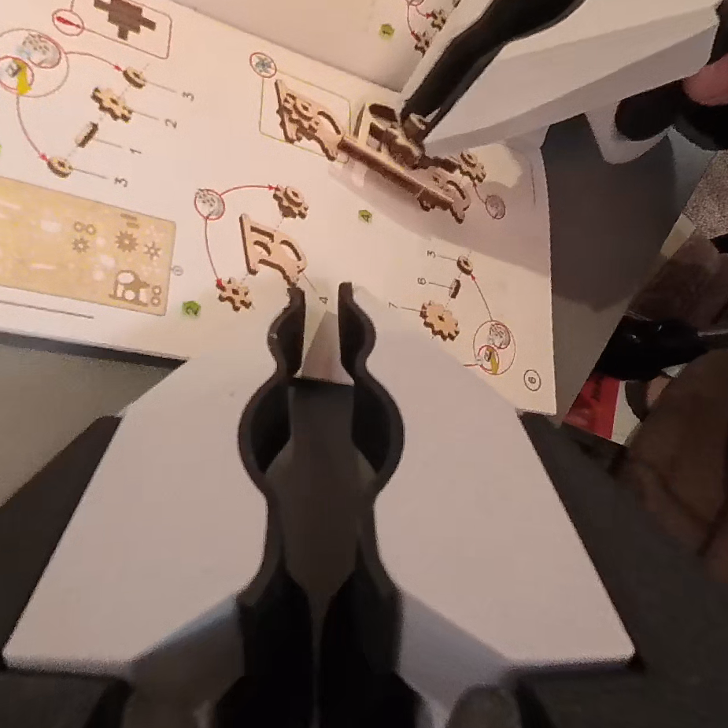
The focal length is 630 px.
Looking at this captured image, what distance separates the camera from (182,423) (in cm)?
9.4

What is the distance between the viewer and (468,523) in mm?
80

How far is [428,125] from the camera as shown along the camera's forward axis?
15.6 centimetres

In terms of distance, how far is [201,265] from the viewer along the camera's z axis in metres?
0.146

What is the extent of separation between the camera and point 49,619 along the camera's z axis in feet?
0.216

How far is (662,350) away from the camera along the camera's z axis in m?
0.273

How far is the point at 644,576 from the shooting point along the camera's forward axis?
0.075m

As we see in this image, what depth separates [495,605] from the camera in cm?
7.0
